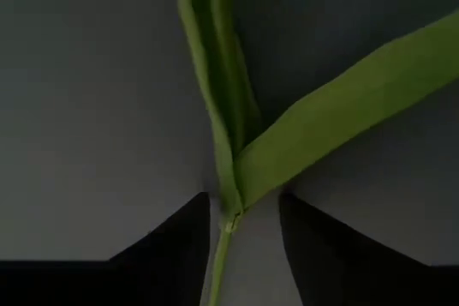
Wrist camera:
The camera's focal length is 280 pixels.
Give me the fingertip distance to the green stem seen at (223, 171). 2.3cm in a straight line.
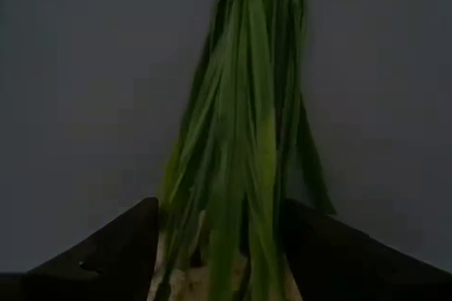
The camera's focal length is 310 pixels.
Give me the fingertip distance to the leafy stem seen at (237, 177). 1.8cm in a straight line.
